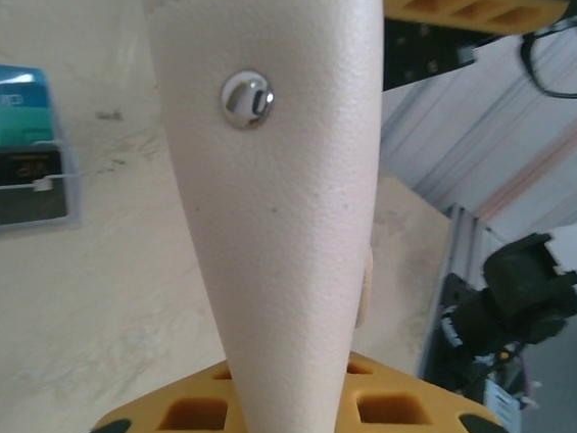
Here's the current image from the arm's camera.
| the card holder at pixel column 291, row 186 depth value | 4.4 centimeters. |
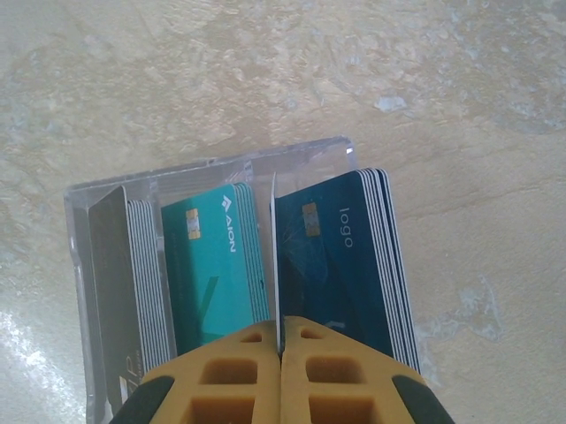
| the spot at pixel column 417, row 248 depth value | 17.3 centimeters. |
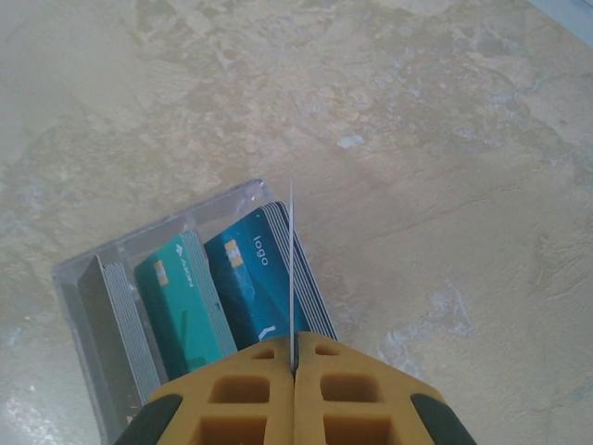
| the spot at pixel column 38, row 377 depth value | 19.2 centimeters. |
